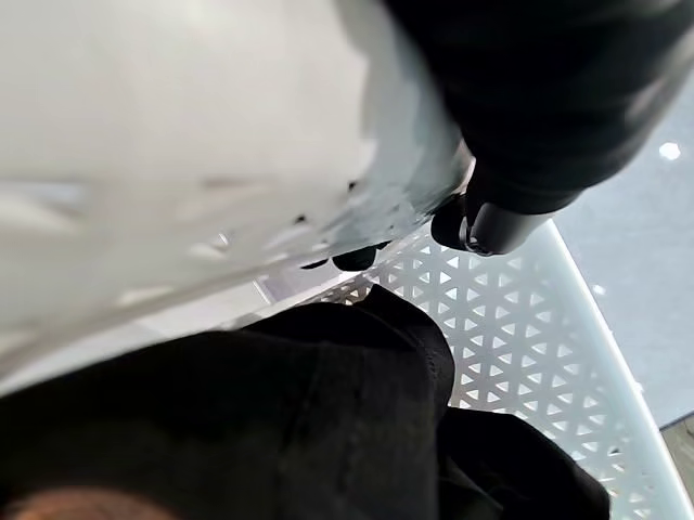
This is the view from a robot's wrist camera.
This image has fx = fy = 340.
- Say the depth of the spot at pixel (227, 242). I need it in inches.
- Roughly 2.5 inches.
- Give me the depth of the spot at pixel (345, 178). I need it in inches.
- Somewhere near 2.5 inches.
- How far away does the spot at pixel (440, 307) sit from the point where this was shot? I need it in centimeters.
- Estimated at 20.4 centimeters.
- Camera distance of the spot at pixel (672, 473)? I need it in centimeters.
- Estimated at 16.3 centimeters.
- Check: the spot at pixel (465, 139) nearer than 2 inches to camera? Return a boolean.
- False
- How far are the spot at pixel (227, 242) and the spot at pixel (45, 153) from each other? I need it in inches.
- 1.2 inches or so.
